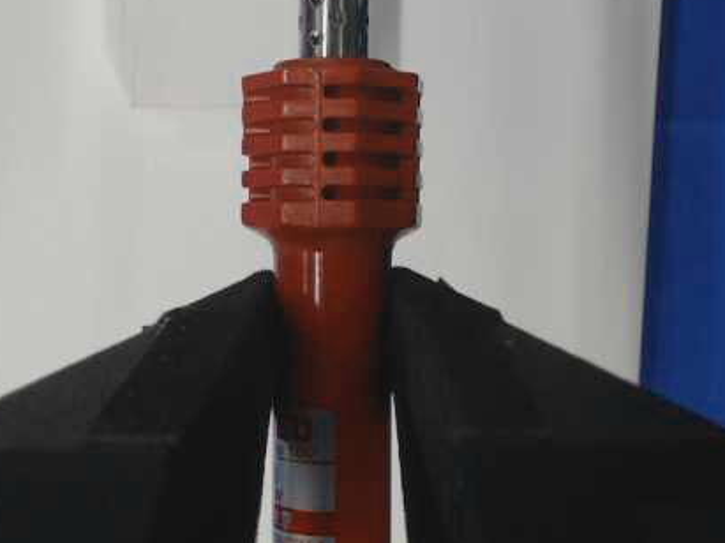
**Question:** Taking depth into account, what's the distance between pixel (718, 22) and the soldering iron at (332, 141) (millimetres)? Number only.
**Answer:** 207

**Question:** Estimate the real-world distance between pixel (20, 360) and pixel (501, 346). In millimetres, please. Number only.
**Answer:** 219

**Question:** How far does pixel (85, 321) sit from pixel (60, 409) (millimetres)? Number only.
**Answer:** 219

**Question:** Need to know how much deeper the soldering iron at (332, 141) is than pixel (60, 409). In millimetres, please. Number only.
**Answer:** 54

